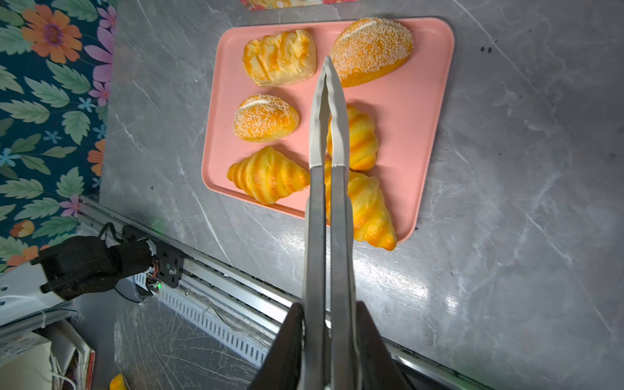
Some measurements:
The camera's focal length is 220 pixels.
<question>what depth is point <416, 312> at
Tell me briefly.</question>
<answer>The depth of point <416, 312> is 11.5 in.</answer>
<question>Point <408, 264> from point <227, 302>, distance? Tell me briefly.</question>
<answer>The real-world distance between point <408, 264> and point <227, 302> is approximately 13.1 in.</answer>
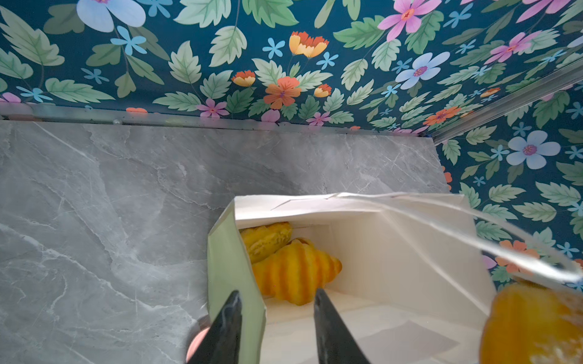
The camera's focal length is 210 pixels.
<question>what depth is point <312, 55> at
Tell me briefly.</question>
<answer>The depth of point <312, 55> is 13.2 in.</answer>
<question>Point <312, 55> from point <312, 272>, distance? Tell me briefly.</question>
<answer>The real-world distance between point <312, 55> and point <312, 272> is approximately 12.1 in.</answer>
